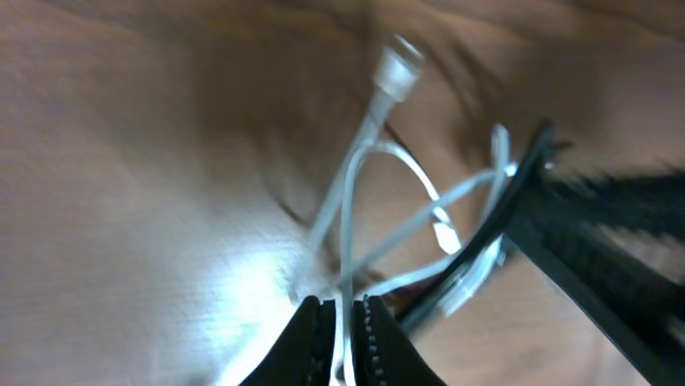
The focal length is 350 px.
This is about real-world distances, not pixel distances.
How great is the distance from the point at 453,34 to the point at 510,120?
5.3cm

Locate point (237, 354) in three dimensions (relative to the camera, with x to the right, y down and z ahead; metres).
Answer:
(-0.051, 0.077, 0.165)

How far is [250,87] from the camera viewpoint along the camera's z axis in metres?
0.15

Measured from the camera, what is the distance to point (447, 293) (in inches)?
7.32

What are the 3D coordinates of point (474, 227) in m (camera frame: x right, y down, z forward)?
(0.069, 0.018, 0.186)

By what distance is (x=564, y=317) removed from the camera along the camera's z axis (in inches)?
8.32

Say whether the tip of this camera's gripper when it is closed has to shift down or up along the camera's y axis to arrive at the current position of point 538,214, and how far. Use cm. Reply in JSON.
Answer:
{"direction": "up", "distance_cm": 2.6}

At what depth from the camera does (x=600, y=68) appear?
7.51 inches

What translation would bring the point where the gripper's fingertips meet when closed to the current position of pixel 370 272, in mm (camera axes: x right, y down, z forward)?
(14, 6, 80)

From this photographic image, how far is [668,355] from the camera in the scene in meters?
0.10

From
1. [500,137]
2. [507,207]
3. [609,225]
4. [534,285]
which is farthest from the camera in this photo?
[534,285]

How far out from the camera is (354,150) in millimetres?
164

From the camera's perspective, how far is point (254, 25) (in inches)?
5.73

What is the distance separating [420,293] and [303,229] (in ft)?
0.24

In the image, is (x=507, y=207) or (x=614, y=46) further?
(x=614, y=46)

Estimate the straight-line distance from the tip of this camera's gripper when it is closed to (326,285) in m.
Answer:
0.08

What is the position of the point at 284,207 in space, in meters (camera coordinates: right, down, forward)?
(-0.028, 0.006, 0.160)

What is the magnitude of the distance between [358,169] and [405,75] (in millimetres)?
50

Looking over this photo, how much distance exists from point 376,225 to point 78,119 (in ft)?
0.44

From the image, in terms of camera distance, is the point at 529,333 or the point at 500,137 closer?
the point at 500,137

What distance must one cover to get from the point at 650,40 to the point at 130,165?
0.28 meters

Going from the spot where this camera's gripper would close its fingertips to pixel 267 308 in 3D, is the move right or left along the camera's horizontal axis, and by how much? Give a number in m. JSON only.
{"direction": "left", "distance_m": 0.036}

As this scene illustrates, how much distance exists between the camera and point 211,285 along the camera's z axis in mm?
157

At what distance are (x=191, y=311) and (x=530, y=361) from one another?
0.643 ft

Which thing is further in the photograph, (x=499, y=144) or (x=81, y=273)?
(x=499, y=144)

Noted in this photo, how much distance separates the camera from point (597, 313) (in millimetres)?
111

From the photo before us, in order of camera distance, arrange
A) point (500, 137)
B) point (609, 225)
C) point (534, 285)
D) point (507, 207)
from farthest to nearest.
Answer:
1. point (534, 285)
2. point (500, 137)
3. point (507, 207)
4. point (609, 225)
